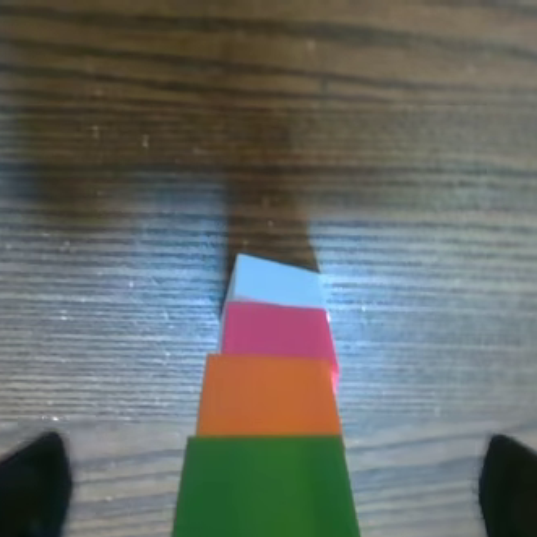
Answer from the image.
The end effector reaches the orange cube at (268,396) with its fingertips after moving 0.1 in to the left, 0.4 in up and 0.2 in forward.
The gap between the jaw tips and the green cube at (265,524) is about 0.9 in.
